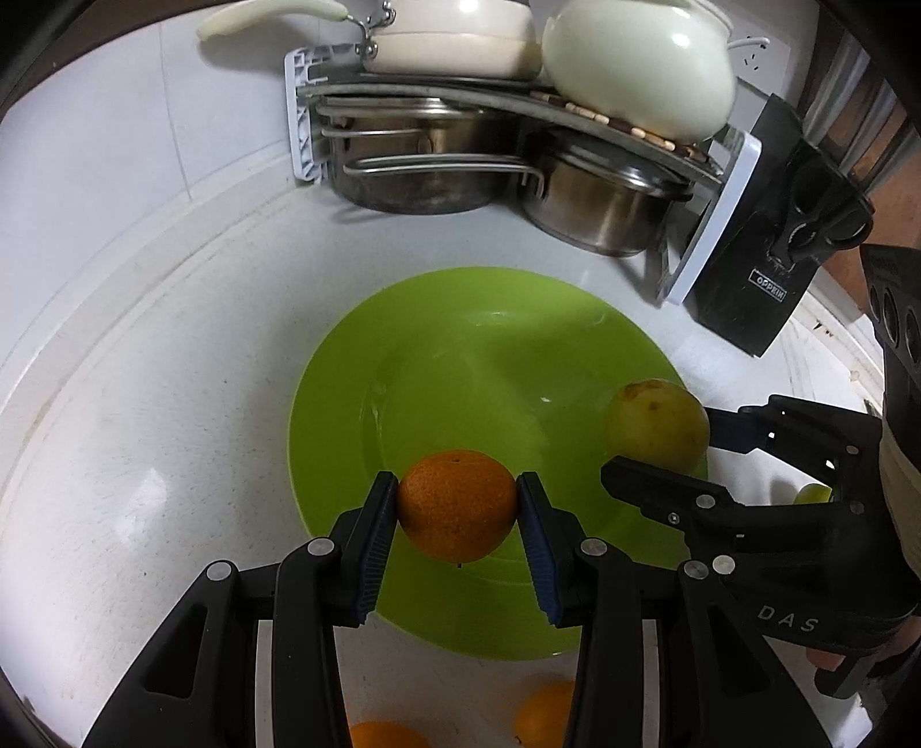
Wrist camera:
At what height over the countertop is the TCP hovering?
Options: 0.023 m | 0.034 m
0.034 m
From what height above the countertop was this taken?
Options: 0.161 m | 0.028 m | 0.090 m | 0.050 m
0.161 m
